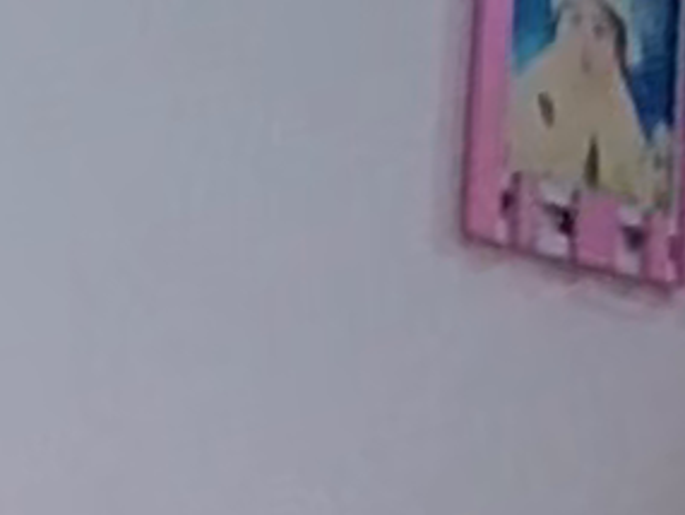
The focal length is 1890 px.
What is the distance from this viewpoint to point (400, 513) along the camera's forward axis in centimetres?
156.1

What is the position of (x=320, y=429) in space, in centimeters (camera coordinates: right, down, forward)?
(-1.7, 12.9, 142.8)

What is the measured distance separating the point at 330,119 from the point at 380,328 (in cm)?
18.4

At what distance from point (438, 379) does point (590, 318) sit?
0.16 metres

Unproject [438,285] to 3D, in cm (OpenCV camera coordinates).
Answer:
(7.4, 2.1, 149.5)

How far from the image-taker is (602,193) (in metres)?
1.57

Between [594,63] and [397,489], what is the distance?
15.05 inches

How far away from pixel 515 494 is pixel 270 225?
0.54 metres

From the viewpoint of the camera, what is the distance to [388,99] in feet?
4.56

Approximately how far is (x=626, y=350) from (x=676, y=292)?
0.265 feet

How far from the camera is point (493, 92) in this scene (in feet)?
4.80

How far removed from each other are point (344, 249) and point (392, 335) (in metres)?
0.11

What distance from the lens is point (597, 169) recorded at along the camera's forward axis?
1578 mm

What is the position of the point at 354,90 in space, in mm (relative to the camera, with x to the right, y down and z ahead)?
(8, -120, 1371)

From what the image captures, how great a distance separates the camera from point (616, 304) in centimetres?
164.1

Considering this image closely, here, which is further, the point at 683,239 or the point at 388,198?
the point at 683,239

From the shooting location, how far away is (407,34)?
4.564ft

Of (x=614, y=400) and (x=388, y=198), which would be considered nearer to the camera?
(x=388, y=198)

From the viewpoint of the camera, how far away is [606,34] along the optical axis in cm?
159.9

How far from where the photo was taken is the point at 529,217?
1514mm
